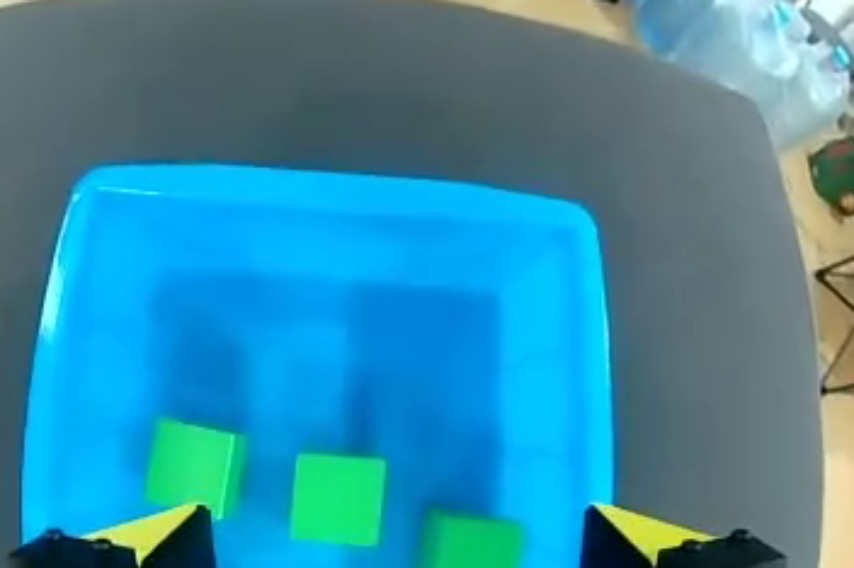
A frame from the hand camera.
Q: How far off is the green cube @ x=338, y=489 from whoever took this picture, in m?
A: 0.162 metres
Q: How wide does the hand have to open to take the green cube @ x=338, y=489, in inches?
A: 1.1 inches
